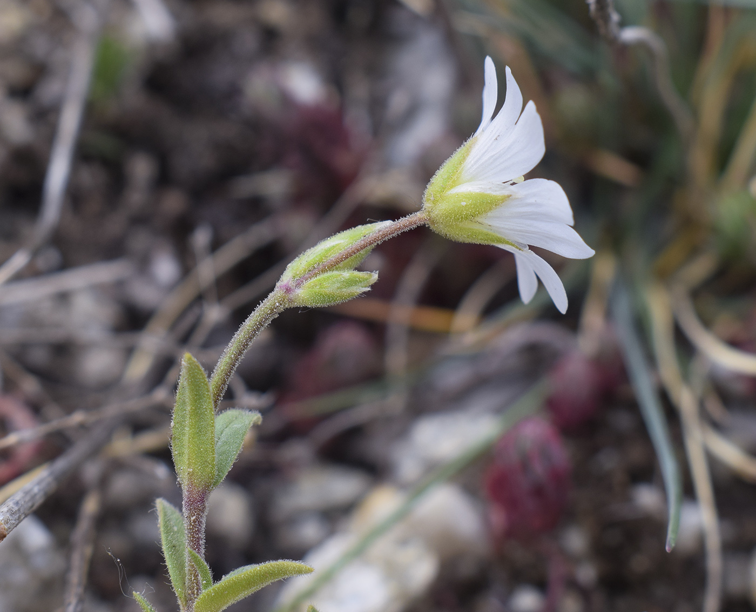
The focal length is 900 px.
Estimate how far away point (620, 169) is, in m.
0.11
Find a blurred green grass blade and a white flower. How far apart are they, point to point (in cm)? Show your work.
Blurred green grass blade: at (648, 406), depth ≈ 8.1 cm
White flower: at (505, 194), depth ≈ 5.8 cm
Difference across the image ≈ 2.3 cm
Depth difference = 8.1 − 5.8 = 2.3 cm
Distance = √(difference across the image² + depth difference²) = √(2.3² + 2.3²) = 3.3 cm
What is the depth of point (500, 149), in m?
0.06
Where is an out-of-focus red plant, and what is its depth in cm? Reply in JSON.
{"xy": [527, 481], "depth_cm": 7.8}
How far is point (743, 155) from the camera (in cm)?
10.3
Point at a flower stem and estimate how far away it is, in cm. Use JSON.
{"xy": [282, 301], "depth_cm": 5.6}
